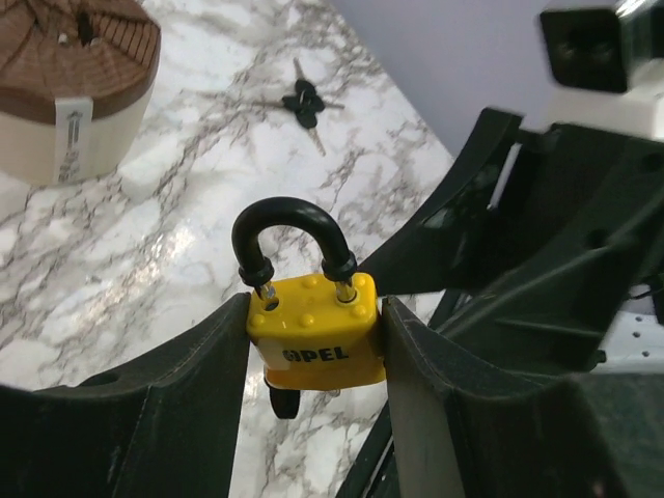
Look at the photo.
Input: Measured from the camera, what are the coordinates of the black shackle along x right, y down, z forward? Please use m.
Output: (-0.012, -0.011, 0.108)
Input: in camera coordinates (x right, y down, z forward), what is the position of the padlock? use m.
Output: (-0.007, 0.022, 0.128)
